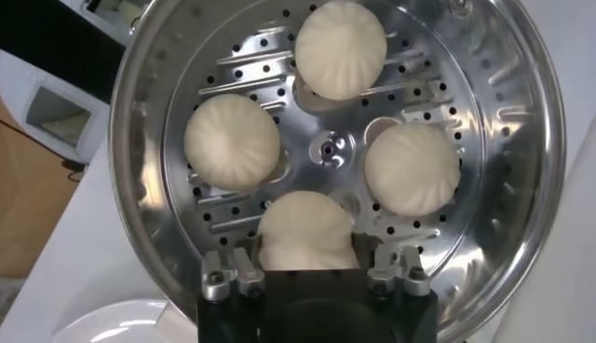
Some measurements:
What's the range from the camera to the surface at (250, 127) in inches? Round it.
approximately 9 inches
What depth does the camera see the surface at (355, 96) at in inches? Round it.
approximately 10 inches
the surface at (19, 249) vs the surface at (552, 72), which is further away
the surface at (19, 249)
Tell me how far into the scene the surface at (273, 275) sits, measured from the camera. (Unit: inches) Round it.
approximately 6 inches
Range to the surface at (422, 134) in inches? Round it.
approximately 9 inches
